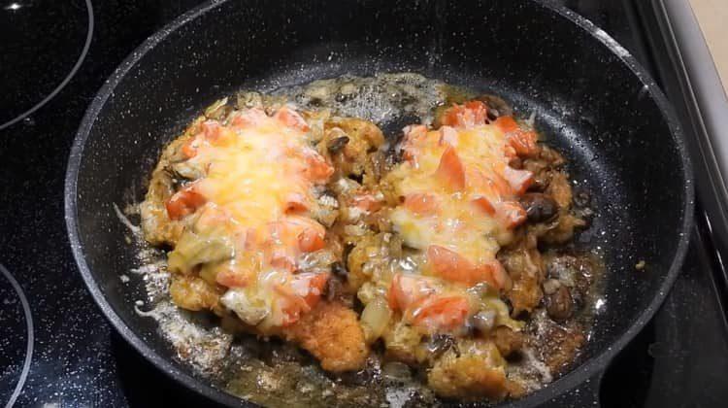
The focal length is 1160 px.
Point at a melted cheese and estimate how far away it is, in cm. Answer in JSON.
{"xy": [259, 213], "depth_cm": 51.4}
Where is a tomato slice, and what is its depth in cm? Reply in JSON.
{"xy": [442, 313], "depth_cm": 49.5}
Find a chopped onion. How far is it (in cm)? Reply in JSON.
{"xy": [375, 319], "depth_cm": 50.6}
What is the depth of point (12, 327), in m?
0.520
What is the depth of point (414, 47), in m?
0.626
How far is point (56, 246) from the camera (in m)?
0.547
